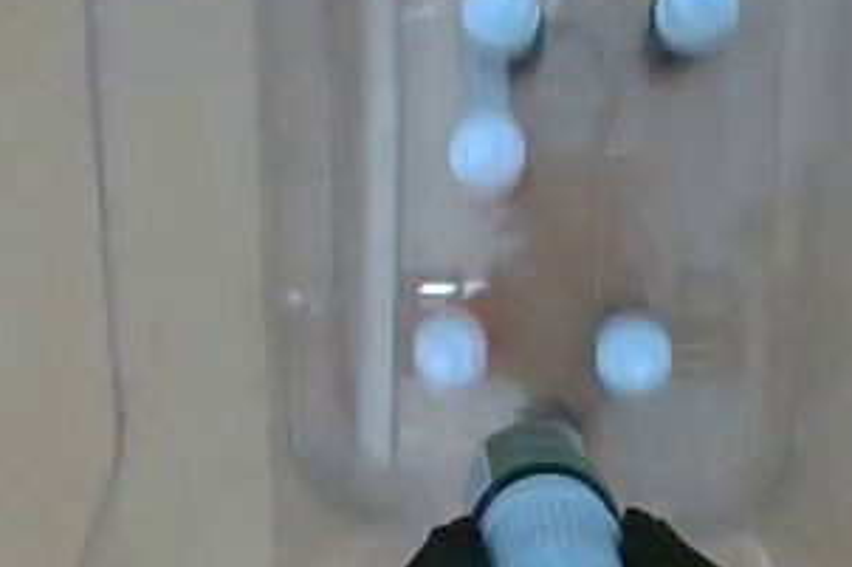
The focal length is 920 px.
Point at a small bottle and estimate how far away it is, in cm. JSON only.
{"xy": [543, 506], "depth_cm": 9.5}
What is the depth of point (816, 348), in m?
0.238
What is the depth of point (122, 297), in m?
0.258
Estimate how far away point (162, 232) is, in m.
0.253
